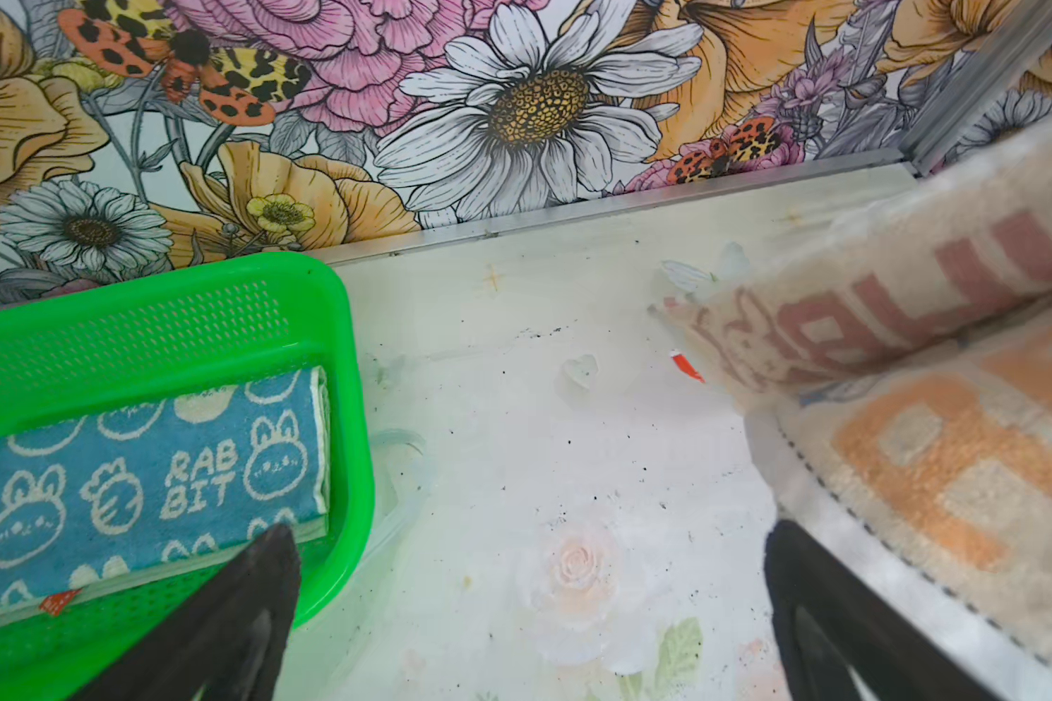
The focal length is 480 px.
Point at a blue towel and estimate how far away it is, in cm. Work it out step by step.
Position in the image: (96, 498)
Opposite edges: (103, 413), (146, 580)
Apparent size = √((146 − 103)² + (580 − 413)²) = 172 px
Real size ≈ 13.6 cm
Distance = focal length × real size / apparent size = 480 × 13.6 / 172 = 38.0 cm
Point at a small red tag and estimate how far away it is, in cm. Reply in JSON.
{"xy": [54, 601], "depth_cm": 34.1}
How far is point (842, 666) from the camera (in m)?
0.08
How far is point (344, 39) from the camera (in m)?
0.38
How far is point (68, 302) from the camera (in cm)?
37.3
